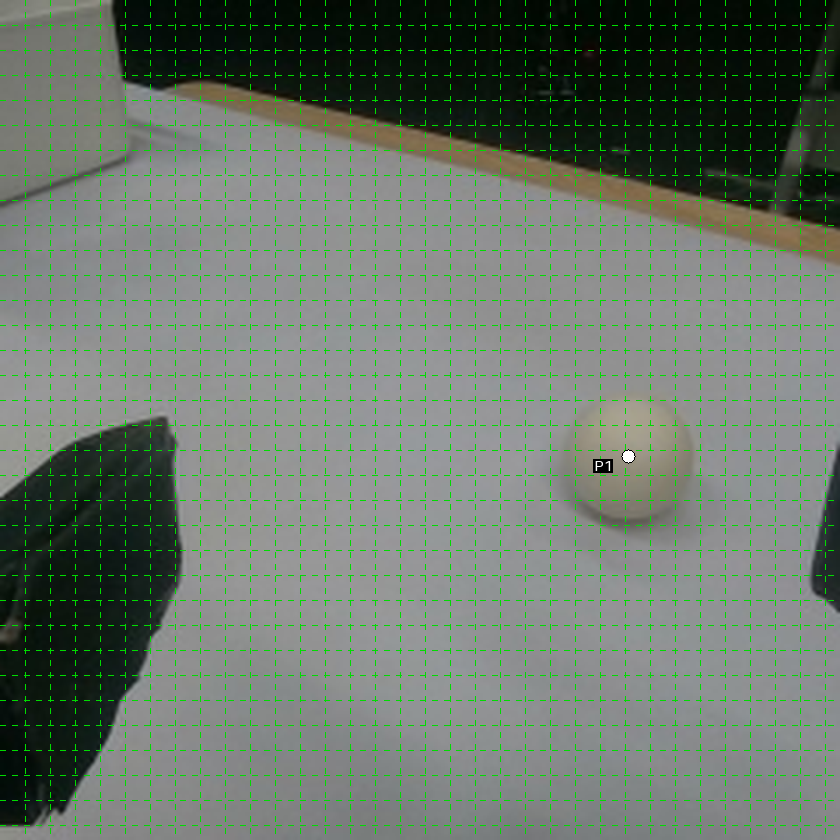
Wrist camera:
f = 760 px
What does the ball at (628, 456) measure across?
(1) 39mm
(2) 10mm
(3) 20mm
1
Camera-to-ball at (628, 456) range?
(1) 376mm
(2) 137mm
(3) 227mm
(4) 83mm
3
